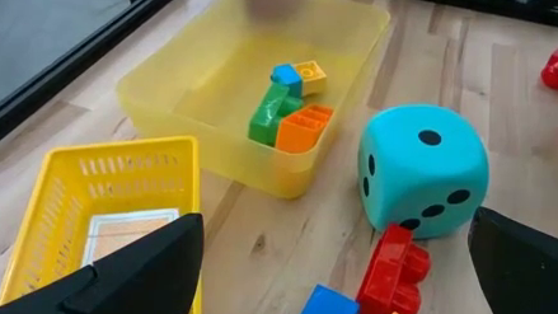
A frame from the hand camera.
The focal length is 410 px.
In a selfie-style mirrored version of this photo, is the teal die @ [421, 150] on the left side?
Yes.
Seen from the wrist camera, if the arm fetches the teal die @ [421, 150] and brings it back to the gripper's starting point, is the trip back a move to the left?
Yes.
